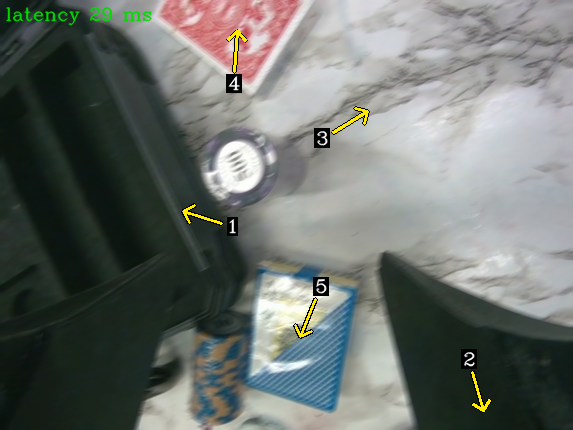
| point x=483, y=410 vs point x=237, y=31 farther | point x=237, y=31 |
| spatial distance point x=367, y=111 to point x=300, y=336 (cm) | 15.0 |
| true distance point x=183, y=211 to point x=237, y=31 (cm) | 11.6 |
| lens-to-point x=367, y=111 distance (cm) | 21.8 |
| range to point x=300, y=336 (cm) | 23.0 |
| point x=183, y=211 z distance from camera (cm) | 20.8 |
